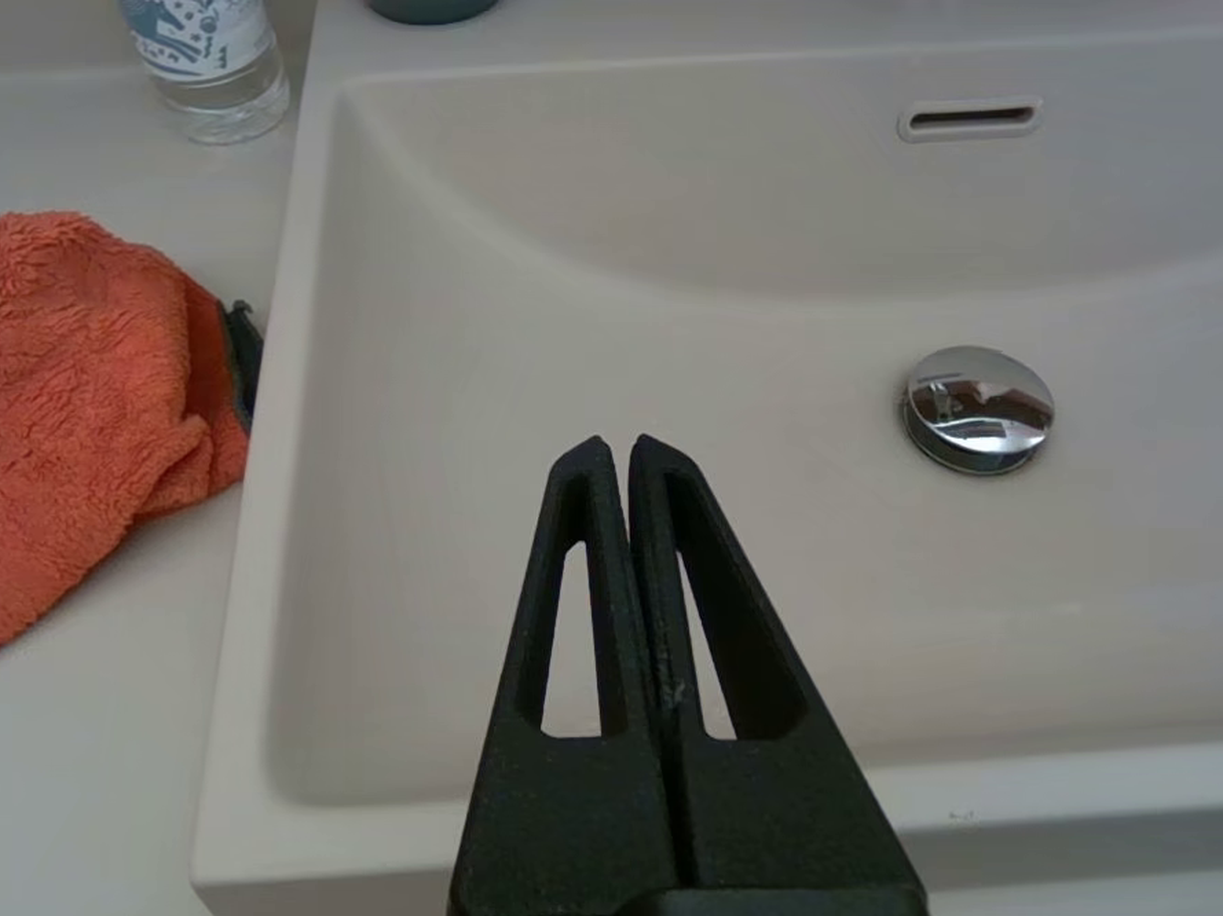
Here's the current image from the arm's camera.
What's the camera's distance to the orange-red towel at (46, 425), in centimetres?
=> Looks like 29.7 cm.
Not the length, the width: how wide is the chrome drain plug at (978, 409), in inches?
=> 2.6 in
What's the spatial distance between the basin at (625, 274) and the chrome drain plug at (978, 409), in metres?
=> Roughly 0.183 m in a straight line.
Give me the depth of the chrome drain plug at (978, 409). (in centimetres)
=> Roughly 41.9 cm.
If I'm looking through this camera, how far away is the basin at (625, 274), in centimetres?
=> Its depth is about 46.3 cm.
